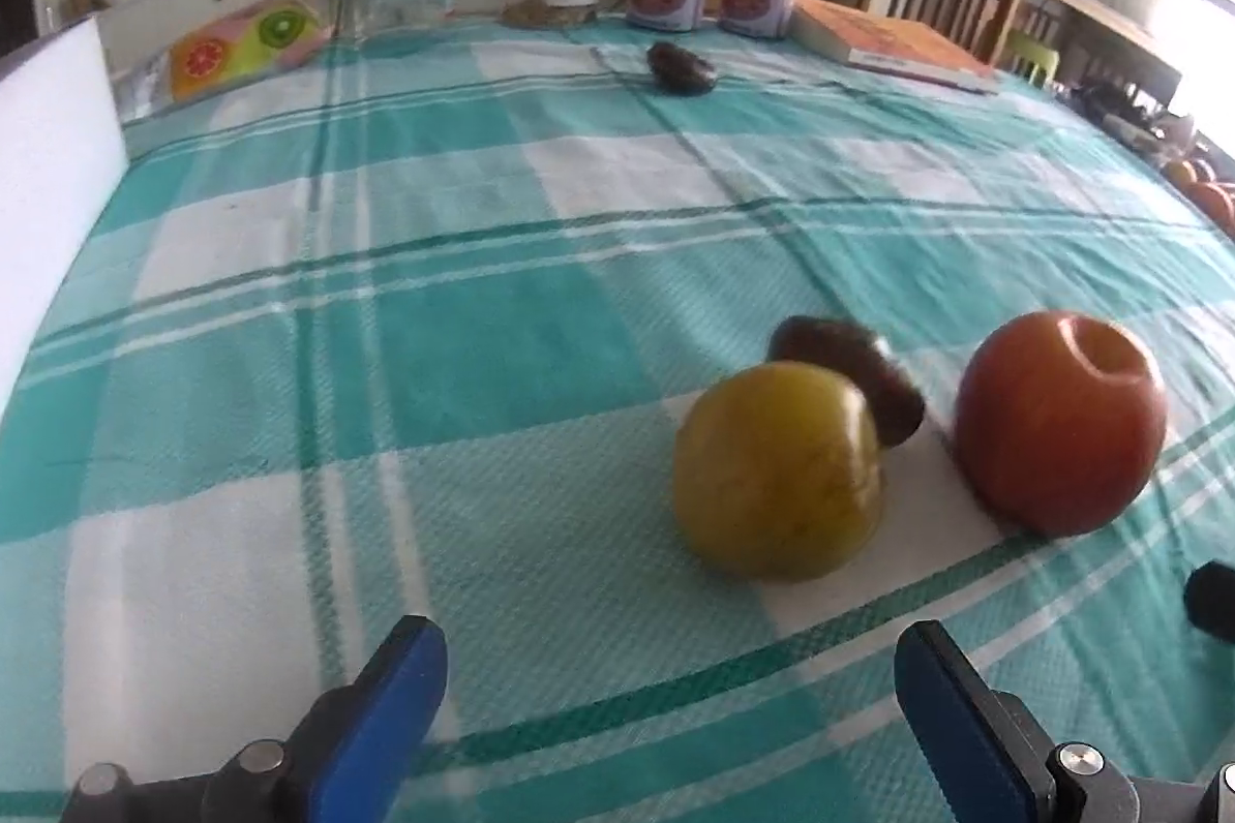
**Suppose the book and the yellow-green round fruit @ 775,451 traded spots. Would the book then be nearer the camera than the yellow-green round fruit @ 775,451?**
yes

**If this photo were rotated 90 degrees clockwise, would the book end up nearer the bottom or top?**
bottom

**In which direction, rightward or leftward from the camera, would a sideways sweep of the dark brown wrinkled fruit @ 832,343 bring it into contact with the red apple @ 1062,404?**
rightward

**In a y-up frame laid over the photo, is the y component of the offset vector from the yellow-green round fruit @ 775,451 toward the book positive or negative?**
positive

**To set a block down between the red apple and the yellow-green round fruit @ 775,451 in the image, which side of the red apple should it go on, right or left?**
left

